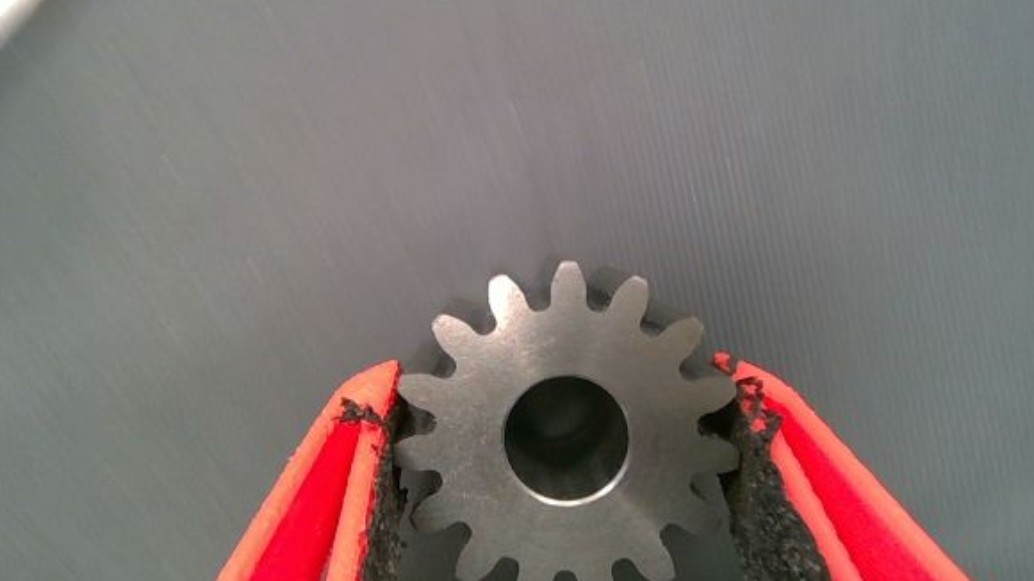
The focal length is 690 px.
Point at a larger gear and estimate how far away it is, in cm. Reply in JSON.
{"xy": [567, 448], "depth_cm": 9.0}
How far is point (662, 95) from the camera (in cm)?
10.5
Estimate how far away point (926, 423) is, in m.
0.10
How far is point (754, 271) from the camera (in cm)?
10.4
